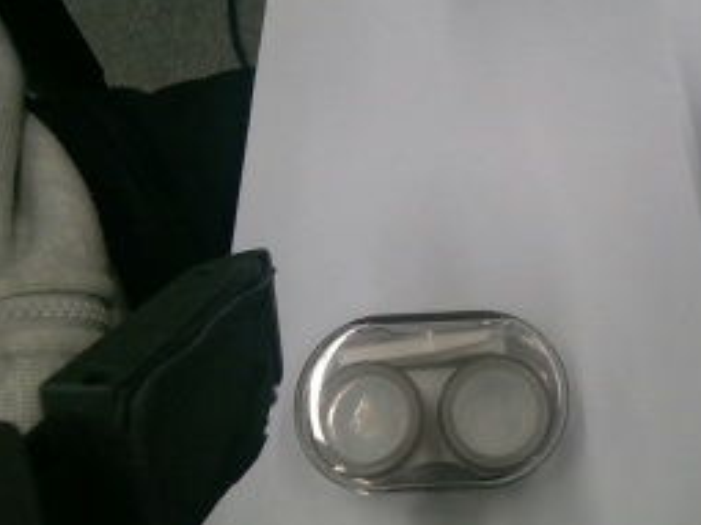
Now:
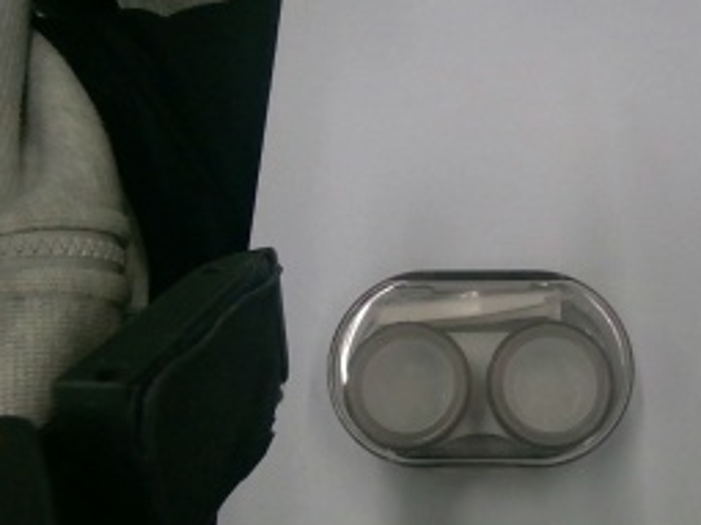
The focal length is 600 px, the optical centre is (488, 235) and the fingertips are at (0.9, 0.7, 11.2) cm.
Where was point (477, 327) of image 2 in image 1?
[430, 364]
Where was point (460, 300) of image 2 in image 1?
[414, 340]
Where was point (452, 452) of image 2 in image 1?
[407, 478]
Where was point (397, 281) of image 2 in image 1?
[357, 325]
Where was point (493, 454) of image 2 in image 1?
[444, 478]
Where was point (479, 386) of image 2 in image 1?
[431, 417]
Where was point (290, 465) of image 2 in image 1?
[261, 501]
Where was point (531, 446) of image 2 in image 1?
[479, 469]
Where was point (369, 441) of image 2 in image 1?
[333, 472]
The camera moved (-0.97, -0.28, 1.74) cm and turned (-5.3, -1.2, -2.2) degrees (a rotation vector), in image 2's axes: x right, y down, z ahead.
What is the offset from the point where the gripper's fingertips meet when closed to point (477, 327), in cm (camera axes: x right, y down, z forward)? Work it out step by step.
Match in image 1: (430, 364)
Lens distortion: small
Without the rotation = (430, 364) rotated by (5.3, 1.2, 2.2) degrees = (440, 305)
Disparity in x = 440 - 477 = -37 px
Pixels from centre = 440 - 488 = -48 px
Depth = (focal length * move right - pixels from centre * move ahead) / disparity = (600 * (-0.97) - (-48) * 1.74) / (-37) = (-582 - (-83.52)) / (-37) = -498.48 / (-37) = 13.5 cm
Right of the camera = (x - centre x) * depth / focal length = (477 - 488) * 13.5 / 600 = -0.2 cm
Down from the camera = (y - centre y) * depth / focal length = (327 - 235) * 13.5 / 600 = 2.1 cm
Offset = (right, down, depth) - fingertips = (-0.2, 2.1, 13.5) - (0.9, 0.7, 11.2) = (-1.1, 1.4, 2.3) cm
Would closing now pinch that exact spot? no
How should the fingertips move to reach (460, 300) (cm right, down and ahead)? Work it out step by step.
Match in image 1: (414, 340)
Lens distortion: small
Without the rotation = (414, 340) rotated by (5.3, 1.2, 2.2) degrees = (425, 281)
Disparity in x = 425 - 460 = -35 px
Pixels from centre = 425 - 488 = -63 px
Depth = (focal length * move right - pixels from centre * move ahead) / disparity = (600 * (-0.97) - (-63) * 1.74) / (-35) = (-582 - (-109.62)) / (-35) = -472.38 / (-35) = 13.5 cm
Right of the camera = (x - centre x) * depth / focal length = (460 - 488) * 13.5 / 600 = -0.6 cm
Down from the camera = (y - centre y) * depth / focal length = (300 - 235) * 13.5 / 600 = 1.5 cm
Offset = (right, down, depth) - fingertips = (-0.6, 1.5, 13.5) - (0.9, 0.7, 11.2) = (-1.5, 0.8, 2.3) cm
Would closing now pinch that exact spot? no
